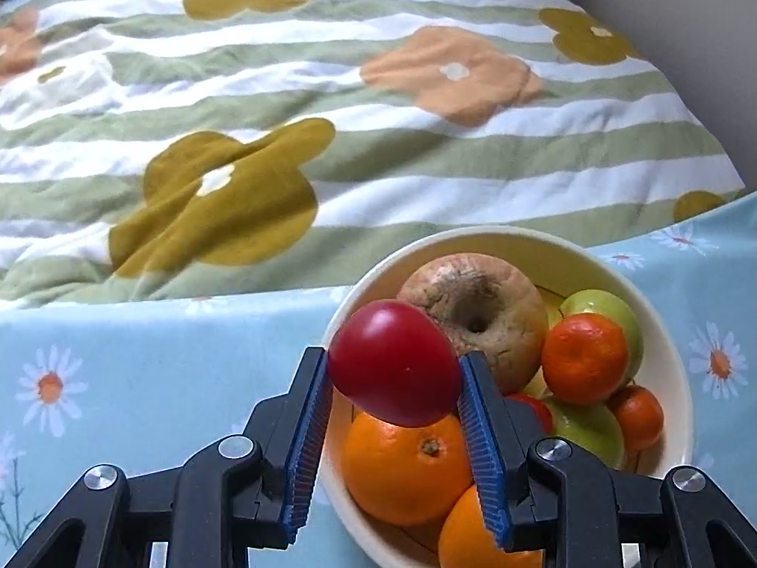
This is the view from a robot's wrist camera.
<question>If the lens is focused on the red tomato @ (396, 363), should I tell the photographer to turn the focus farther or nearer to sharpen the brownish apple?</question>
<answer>Farther</answer>
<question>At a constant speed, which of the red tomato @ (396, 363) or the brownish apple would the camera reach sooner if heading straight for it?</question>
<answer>The red tomato</answer>
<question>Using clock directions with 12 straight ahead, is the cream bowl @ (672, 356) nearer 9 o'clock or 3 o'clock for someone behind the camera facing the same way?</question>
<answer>3 o'clock</answer>
